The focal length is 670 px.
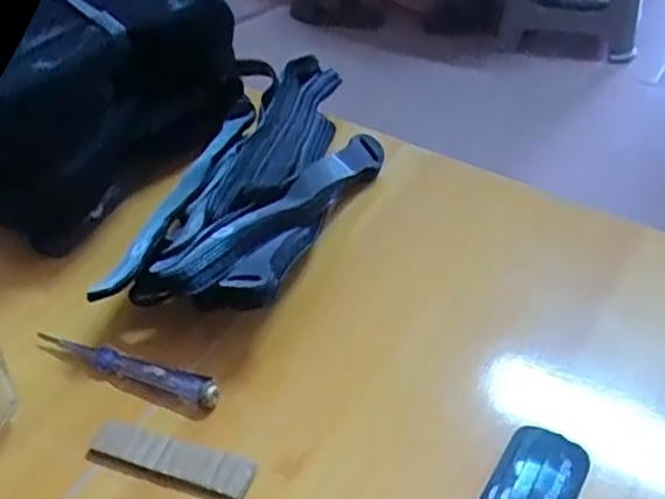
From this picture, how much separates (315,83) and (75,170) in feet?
0.608

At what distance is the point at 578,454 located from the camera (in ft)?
1.067

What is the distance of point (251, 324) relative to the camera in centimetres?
39.7

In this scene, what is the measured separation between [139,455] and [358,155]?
0.805 feet

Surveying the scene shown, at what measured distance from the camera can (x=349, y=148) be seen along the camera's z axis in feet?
1.568

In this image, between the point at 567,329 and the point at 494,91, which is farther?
the point at 494,91

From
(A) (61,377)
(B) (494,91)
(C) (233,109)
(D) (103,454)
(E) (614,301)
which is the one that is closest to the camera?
(D) (103,454)

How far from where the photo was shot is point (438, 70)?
1171 millimetres

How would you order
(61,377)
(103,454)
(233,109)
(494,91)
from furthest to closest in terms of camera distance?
(494,91)
(233,109)
(61,377)
(103,454)

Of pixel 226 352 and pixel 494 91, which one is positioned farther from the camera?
pixel 494 91

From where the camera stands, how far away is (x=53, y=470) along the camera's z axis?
14.30 inches

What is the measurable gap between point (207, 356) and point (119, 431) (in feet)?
0.215

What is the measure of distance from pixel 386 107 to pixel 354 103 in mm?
68

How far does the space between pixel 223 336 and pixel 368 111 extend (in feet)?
3.425

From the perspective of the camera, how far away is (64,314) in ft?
1.343

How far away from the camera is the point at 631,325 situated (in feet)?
1.490

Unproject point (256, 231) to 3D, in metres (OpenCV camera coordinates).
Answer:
(-0.044, -0.010, 0.389)

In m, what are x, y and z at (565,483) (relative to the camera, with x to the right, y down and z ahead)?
(0.109, 0.109, 0.315)

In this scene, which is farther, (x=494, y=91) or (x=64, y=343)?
(x=494, y=91)

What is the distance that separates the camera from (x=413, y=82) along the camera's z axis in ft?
4.112

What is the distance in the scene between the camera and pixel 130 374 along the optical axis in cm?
37.3

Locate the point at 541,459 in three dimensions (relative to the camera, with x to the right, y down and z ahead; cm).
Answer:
(10.0, 10.1, 32.2)
